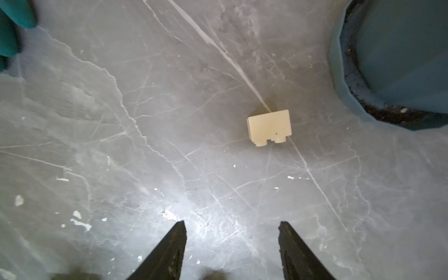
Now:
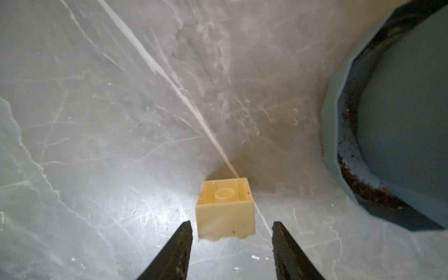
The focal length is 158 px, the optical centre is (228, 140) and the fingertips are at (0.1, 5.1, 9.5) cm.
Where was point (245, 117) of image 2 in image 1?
[273, 67]
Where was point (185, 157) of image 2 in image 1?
[232, 102]
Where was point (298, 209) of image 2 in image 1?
[320, 134]
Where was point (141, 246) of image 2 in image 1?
[203, 174]
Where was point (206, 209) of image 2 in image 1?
[256, 118]
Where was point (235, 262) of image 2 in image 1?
[274, 183]
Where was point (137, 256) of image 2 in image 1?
[201, 182]
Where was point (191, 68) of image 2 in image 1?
[232, 37]
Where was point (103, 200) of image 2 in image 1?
[176, 140]
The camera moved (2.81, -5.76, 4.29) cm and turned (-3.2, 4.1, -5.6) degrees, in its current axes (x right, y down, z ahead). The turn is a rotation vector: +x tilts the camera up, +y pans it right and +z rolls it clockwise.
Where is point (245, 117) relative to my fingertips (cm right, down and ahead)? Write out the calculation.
In image 1: (273, 67)
Lens distortion: small
With the camera's turn undone = (273, 67) rotated by (3.2, -4.1, 5.6) degrees = (269, 62)
Parallax in y = 62 − 117 = -55 px
Pixels from centre = 62 − 140 = -78 px
Depth = (focal length × move down − pixels from centre × move ahead) ÷ parallax = (158 × (-5.76) − (-78) × 4.29) ÷ (-55) = (-910.08 − (-334.62)) ÷ (-55) = -575.46 ÷ (-55) = 10.5 cm
Right of the camera = (x − centre x) × depth ÷ focal length = (245 − 228) × 10.5 ÷ 158 = 1.1 cm
Down from the camera = (y − centre y) × depth ÷ focal length = (117 − 140) × 10.5 ÷ 158 = -1.5 cm
Offset = (right, down, depth) − fingertips = (1.1, -1.5, 10.5) − (0.1, 5.1, 9.5) = (1.0, -6.6, 1.0) cm
Is that point where the fingertips would close? no
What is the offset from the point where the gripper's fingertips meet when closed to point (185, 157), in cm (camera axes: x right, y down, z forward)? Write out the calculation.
In image 1: (232, 102)
Lens distortion: small
With the camera's turn undone = (232, 102) rotated by (3.2, -4.1, 5.6) degrees = (225, 93)
Parallax in y = 93 − 157 = -64 px
Pixels from centre = 93 − 140 = -47 px
Depth = (focal length × move down − pixels from centre × move ahead) ÷ parallax = (158 × (-5.76) − (-47) × 4.29) ÷ (-64) = (-910.08 − (-201.63)) ÷ (-64) = -708.45 ÷ (-64) = 11.1 cm
Right of the camera = (x − centre x) × depth ÷ focal length = (185 − 228) × 11.1 ÷ 158 = -3.0 cm
Down from the camera = (y − centre y) × depth ÷ focal length = (157 − 140) × 11.1 ÷ 158 = 1.2 cm
Offset = (right, down, depth) − fingertips = (-3.0, 1.2, 11.1) − (0.1, 5.1, 9.5) = (-3.1, -3.9, 1.6) cm
Is that point where the fingertips would close? no
